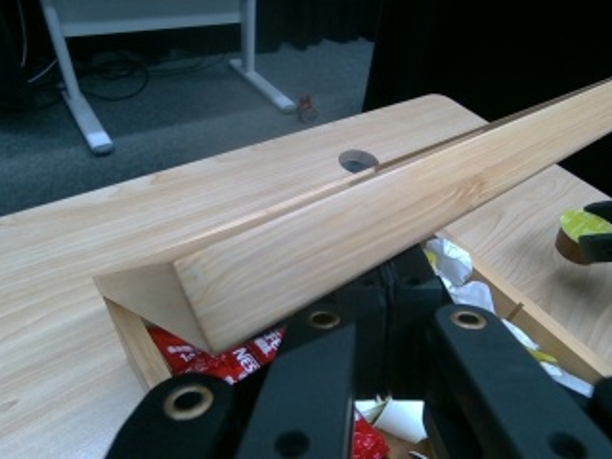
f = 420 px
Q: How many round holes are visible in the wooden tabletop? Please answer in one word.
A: One
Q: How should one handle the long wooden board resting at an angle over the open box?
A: Grip it firmly and lift it slowly so that it does not slip or knock against the box.
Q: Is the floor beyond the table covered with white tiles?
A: No, it is not.
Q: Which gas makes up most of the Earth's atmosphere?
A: Nitrogen
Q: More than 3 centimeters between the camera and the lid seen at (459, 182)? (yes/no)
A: yes
